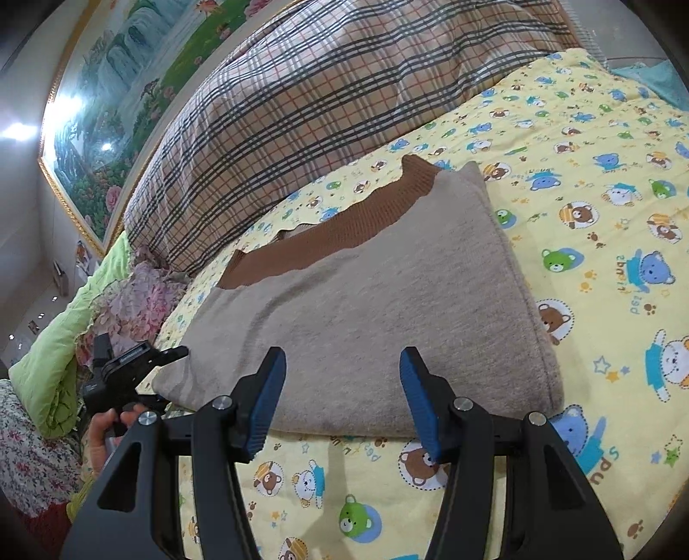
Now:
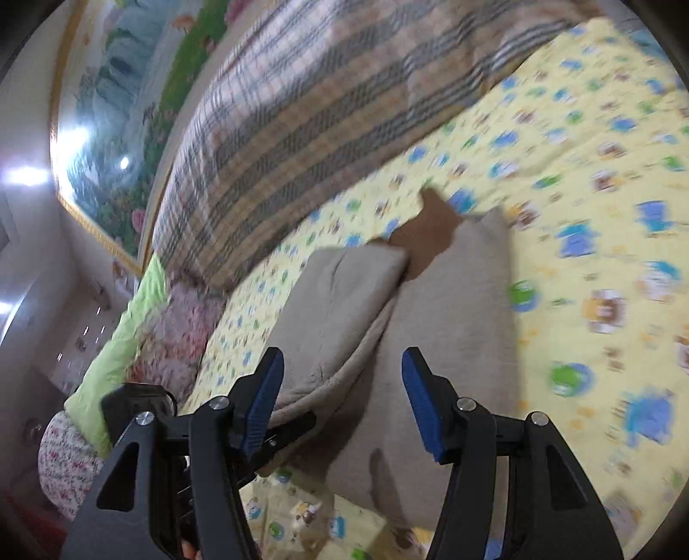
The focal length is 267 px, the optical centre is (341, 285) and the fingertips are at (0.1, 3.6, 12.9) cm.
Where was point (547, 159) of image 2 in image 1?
[517, 138]
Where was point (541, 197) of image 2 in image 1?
[511, 159]
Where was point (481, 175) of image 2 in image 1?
[459, 150]
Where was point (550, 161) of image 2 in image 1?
[519, 139]
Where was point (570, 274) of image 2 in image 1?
[541, 199]
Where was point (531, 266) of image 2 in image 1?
[506, 200]
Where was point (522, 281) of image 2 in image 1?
[499, 210]
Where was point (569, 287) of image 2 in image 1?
[542, 207]
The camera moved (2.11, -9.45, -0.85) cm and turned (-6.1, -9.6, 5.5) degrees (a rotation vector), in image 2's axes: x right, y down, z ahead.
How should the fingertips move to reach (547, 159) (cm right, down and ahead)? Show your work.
Same point in image 1: (517, 138)
Lens distortion: too large to triangulate
Depth by eye ≈ 18.1 cm
Right of the camera ≈ 20.3 cm
Down from the camera ≈ -12.4 cm
Offset = (right, down, depth) − fingertips = (20.3, -12.4, 18.1) − (0.1, 3.6, 12.9) = (20.2, -16.0, 5.2) cm
Is that point where the fingertips would close? no
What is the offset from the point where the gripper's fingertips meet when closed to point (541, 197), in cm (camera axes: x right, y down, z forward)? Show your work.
Same point in image 1: (511, 159)
Lens distortion: too large to triangulate
Depth by eye ≈ 17.8 cm
Right of the camera ≈ 17.7 cm
Down from the camera ≈ -7.9 cm
Offset = (right, down, depth) − fingertips = (17.7, -7.9, 17.8) − (0.1, 3.6, 12.9) = (17.6, -11.5, 4.9) cm
Is that point where the fingertips would close? no
